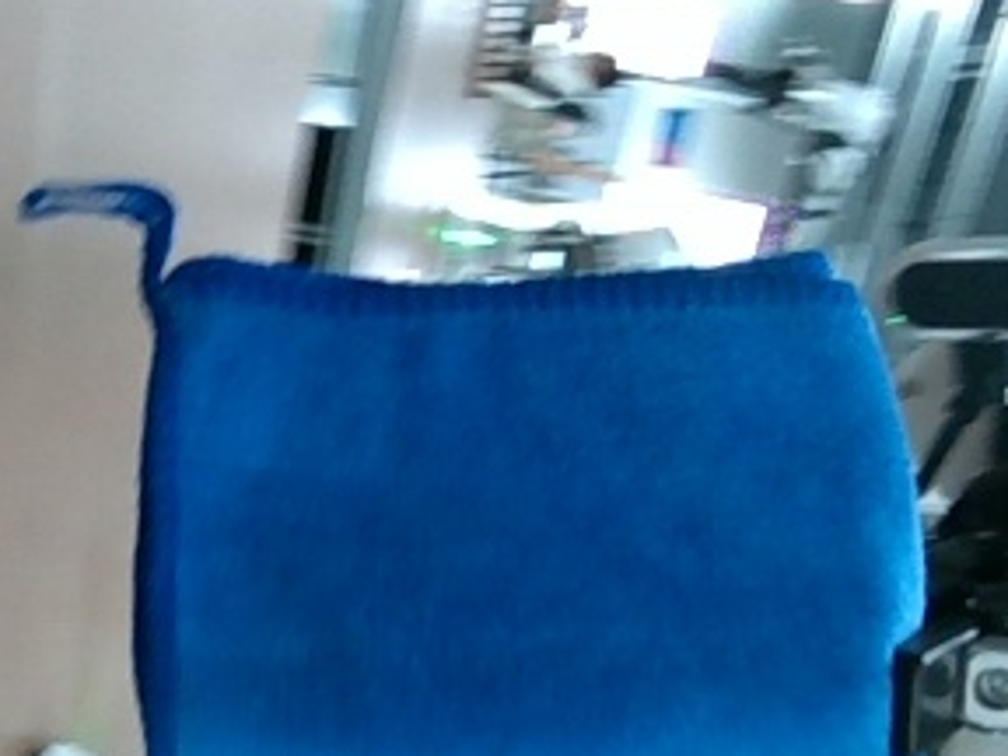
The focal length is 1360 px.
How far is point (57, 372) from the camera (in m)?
0.87
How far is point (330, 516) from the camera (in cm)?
23.0
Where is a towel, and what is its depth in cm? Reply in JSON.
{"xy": [530, 575], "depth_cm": 22.5}
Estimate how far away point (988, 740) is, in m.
0.31
